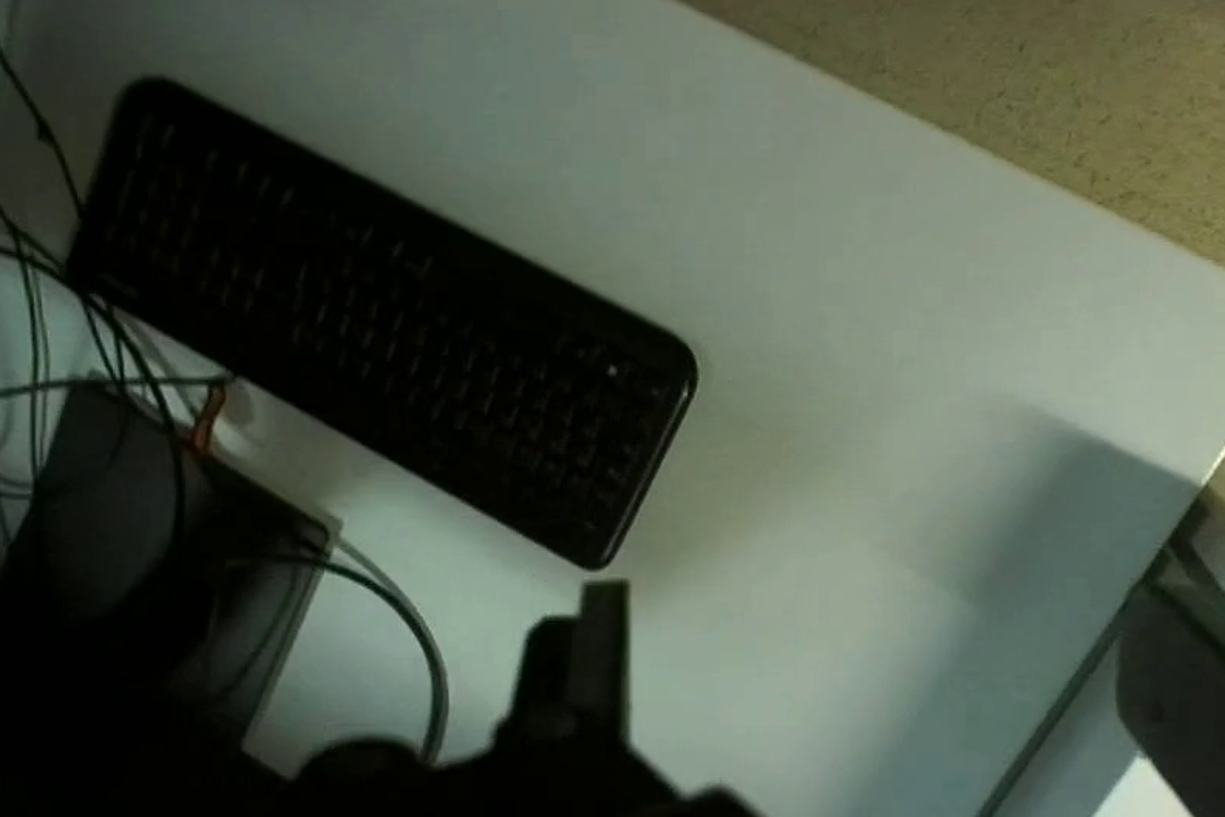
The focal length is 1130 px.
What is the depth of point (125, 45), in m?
0.801
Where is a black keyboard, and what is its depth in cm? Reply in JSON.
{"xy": [377, 323], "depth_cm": 76.5}
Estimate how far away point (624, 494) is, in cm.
73.7
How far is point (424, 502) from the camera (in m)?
0.798
